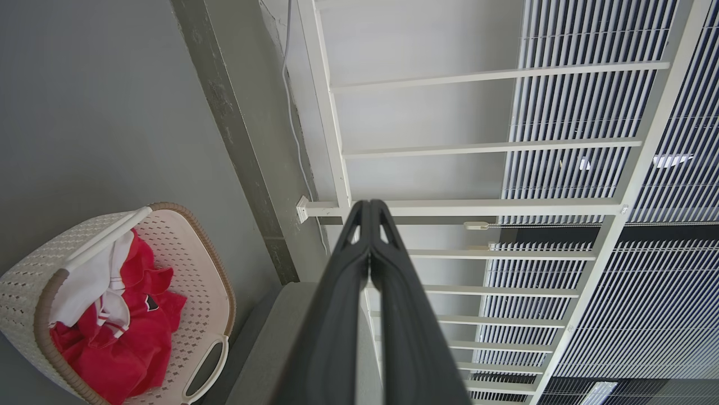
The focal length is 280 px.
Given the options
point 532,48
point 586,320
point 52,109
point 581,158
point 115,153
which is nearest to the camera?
point 52,109

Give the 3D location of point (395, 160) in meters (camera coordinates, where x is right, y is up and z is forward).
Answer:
(0.148, 0.125, 1.056)

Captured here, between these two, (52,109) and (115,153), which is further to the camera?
(115,153)

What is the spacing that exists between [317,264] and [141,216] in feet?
2.774

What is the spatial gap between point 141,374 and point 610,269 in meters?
1.394

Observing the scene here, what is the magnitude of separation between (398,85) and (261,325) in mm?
695

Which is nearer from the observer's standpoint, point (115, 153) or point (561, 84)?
point (115, 153)

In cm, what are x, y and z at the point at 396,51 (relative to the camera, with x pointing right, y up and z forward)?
(12.6, 45.6, 87.6)

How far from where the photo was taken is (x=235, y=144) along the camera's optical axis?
0.700 m

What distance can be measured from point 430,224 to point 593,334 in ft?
2.987

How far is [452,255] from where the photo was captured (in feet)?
3.175

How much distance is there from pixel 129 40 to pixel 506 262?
4.089 feet

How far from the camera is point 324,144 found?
1075 mm

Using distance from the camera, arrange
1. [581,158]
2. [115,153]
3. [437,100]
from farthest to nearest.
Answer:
[437,100]
[581,158]
[115,153]

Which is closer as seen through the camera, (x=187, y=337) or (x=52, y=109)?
(x=52, y=109)

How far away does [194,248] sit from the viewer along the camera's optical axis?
456 millimetres

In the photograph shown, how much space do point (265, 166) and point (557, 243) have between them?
104.5 centimetres

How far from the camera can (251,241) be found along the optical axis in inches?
31.79

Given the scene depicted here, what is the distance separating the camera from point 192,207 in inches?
23.41

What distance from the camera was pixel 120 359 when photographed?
35.5cm

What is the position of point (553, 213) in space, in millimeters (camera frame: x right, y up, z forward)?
(597, -62, 815)

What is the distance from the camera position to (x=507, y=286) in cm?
109.5

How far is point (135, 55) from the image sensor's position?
1.545ft
